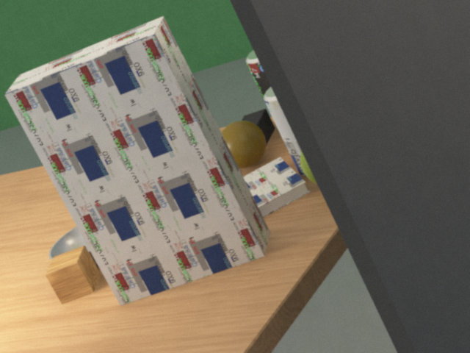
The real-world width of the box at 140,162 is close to 0.7 ft.
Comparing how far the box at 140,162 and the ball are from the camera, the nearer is the box.
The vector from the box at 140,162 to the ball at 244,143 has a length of 1.0 ft.
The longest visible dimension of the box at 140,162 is 1.0 ft.
